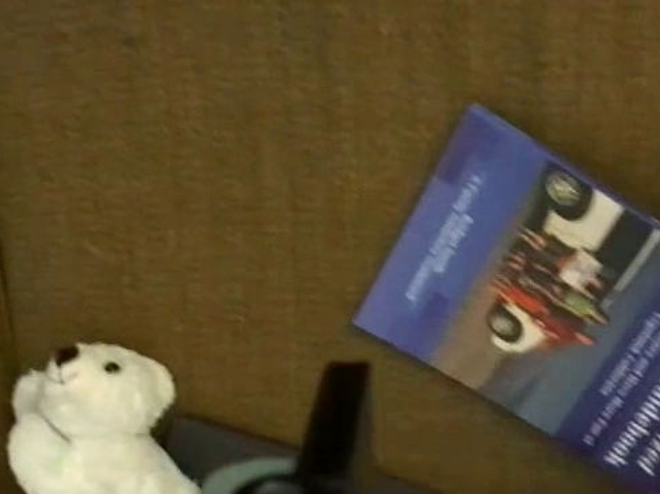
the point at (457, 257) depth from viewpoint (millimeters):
590
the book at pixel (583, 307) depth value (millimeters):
569
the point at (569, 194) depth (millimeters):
550
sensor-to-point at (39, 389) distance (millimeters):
623
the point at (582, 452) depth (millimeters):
599
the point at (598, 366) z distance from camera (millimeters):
576
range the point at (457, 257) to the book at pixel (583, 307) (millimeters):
80
